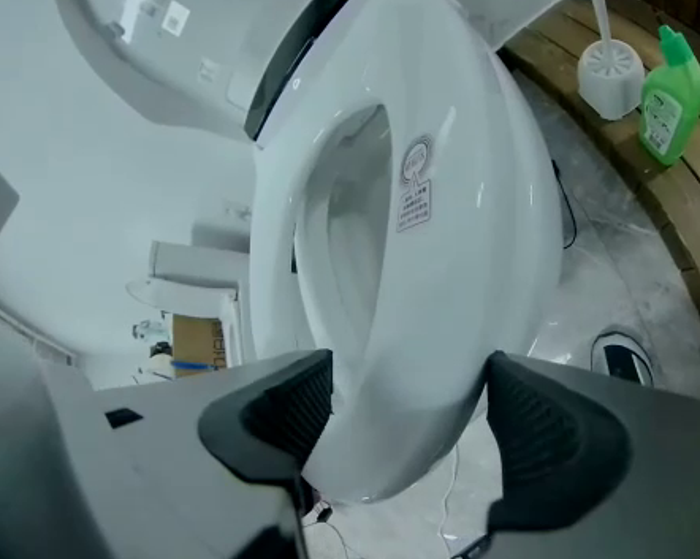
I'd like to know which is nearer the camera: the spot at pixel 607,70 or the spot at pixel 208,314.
the spot at pixel 607,70
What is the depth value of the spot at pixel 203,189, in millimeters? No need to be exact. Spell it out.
seven hundred thirty millimetres
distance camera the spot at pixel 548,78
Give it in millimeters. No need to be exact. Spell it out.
two hundred seventy-five millimetres
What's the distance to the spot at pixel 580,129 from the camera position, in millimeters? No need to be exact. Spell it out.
two hundred ninety-eight millimetres
